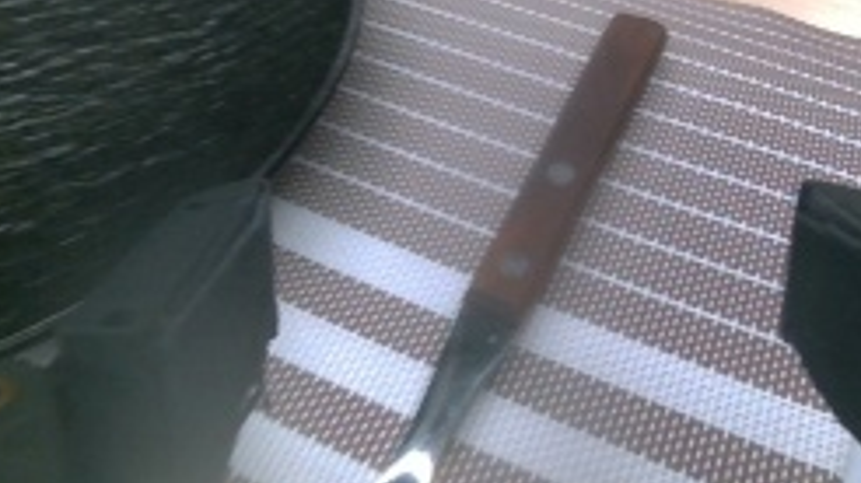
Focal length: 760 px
(1) Would you say the reddish-brown handle @ (509, 278) is narrower than 3 cm? Reply YES or NO.
Solution: YES.
(2) Camera stays still; the striped placemat @ (638, 474) moves. Right or left to be horizontally centred?
Solution: left
(3) To drag the striped placemat @ (638, 474) across to the reddish-brown handle @ (509, 278), does it go up or down in the image?
Solution: up
